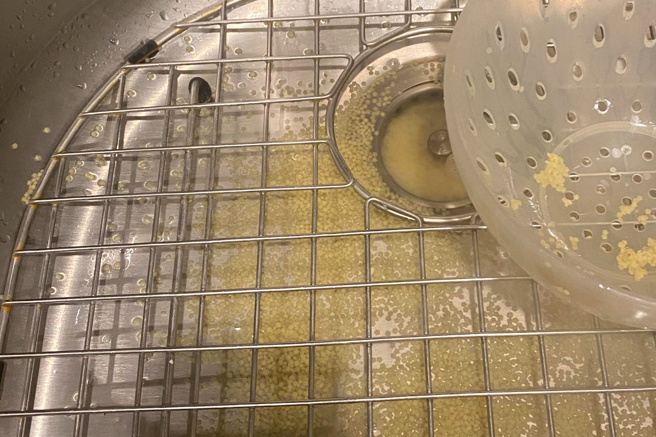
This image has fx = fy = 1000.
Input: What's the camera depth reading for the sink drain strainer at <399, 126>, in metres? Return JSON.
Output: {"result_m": 0.516}
